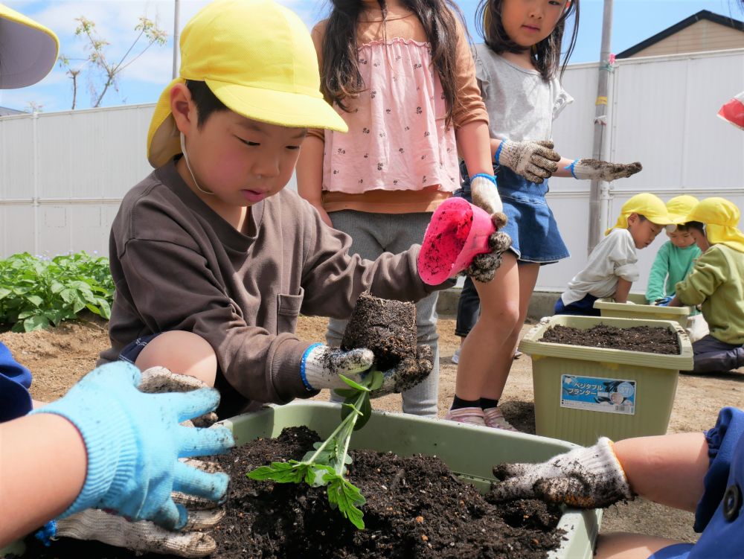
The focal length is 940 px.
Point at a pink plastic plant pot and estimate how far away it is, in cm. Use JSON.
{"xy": [453, 240], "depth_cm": 105.8}
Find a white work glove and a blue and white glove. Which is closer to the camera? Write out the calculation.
White work glove: at (567, 478), depth ≈ 84.9 cm
Blue and white glove: at (140, 445), depth ≈ 70.5 cm
Comparison: 70.5 < 84.9
Closer to the camera: blue and white glove
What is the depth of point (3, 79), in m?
0.951
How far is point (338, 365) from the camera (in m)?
0.877
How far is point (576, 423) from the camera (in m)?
1.411
